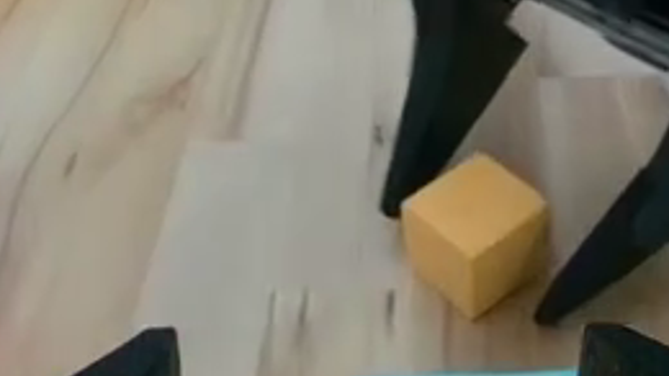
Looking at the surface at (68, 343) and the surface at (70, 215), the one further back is the surface at (70, 215).
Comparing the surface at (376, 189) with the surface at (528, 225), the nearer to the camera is the surface at (528, 225).
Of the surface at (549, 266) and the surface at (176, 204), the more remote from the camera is the surface at (176, 204).
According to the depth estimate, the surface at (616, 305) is twenty-four centimetres from the camera.
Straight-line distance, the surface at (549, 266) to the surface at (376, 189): six centimetres.
